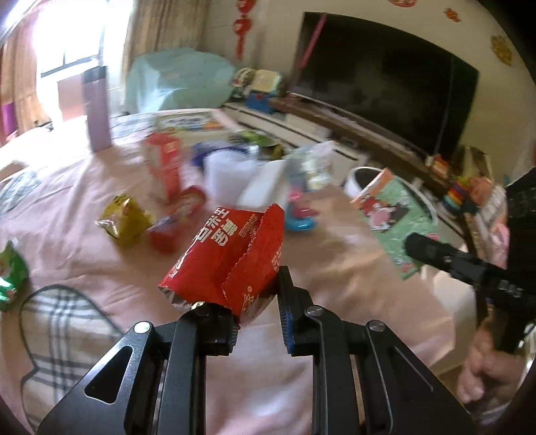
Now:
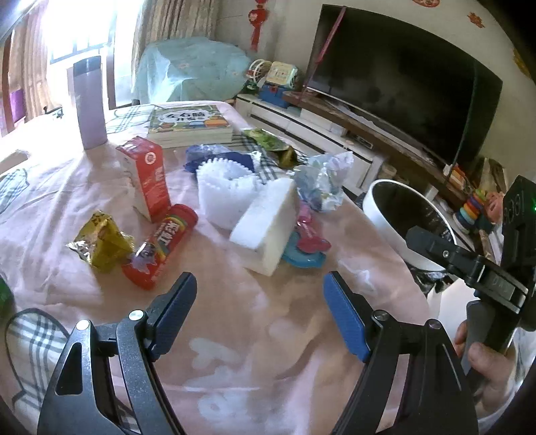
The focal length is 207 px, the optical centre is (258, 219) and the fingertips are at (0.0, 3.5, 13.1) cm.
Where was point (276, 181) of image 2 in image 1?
[272, 162]
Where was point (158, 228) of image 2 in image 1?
[177, 203]
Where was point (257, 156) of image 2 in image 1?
[252, 149]
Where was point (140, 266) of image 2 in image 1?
[165, 231]
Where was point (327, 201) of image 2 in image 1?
[314, 180]
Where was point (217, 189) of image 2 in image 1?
[225, 169]
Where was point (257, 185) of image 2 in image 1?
[256, 167]
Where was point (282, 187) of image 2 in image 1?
[277, 165]
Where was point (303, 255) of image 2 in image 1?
[297, 221]
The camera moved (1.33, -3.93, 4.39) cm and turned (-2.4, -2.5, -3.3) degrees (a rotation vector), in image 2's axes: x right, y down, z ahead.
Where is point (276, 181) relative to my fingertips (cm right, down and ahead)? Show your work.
Match in image 1: (272, 162)
Lens distortion: small
With the camera's turn undone = (272, 162) rotated by (2.4, 2.5, 3.3) degrees = (285, 153)
Parallax in y = 153 - 181 = -28 px
Pixels from centre = 153 - 219 = -66 px
Depth = (focal length * move down - pixels from centre * move ahead) / parallax = (207 * (-3.93) - (-66) * 4.39) / (-28) = (-813.51 - (-289.74)) / (-28) = -523.77 / (-28) = 18.7 cm
Right of the camera = (x - centre x) * depth / focal length = (276 - 258) * 18.7 / 207 = 1.6 cm
Down from the camera = (y - centre y) * depth / focal length = (181 - 219) * 18.7 / 207 = -3.4 cm
From the fingertips = (right, down, depth) - fingertips = (1.6, -3.4, 18.7) - (0.0, 3.5, 13.1) = (1.6, -6.9, 5.6) cm
Between the fingers? no
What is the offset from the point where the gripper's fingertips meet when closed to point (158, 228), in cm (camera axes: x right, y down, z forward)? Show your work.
Match in image 1: (177, 203)
Lens distortion: small
With the camera's turn undone = (177, 203) rotated by (2.4, 2.5, 3.3) degrees = (188, 190)
Parallax in y = 190 - 228 = -38 px
Pixels from centre = 190 - 219 = -29 px
Depth = (focal length * move down - pixels from centre * move ahead) / parallax = (207 * (-3.93) - (-29) * 4.39) / (-38) = (-813.51 - (-127.31)) / (-38) = -686.2 / (-38) = 18.1 cm
Right of the camera: about -9.5 cm
Down from the camera: about 0.8 cm
From the fingertips = (right, down, depth) - fingertips = (-9.5, 0.8, 18.1) - (0.0, 3.5, 13.1) = (-9.5, -2.7, 5.0) cm
Between the fingers? no
